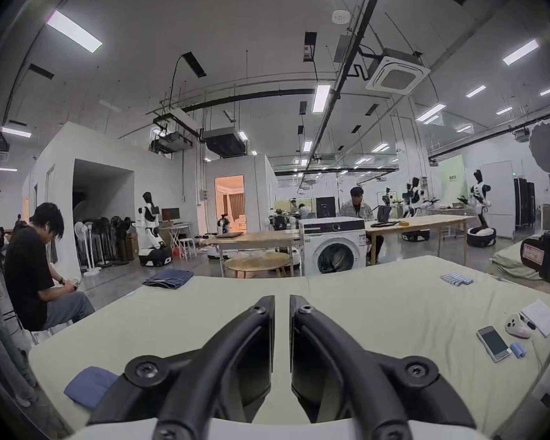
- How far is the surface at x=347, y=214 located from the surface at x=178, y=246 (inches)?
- around 156.5 inches
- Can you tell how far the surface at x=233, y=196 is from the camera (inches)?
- around 272.4 inches
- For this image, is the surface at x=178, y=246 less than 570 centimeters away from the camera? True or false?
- true
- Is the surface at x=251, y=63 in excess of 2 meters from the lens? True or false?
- true
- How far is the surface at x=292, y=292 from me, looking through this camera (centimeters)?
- around 88.3 centimeters
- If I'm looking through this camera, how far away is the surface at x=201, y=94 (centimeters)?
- around 503.6 centimeters
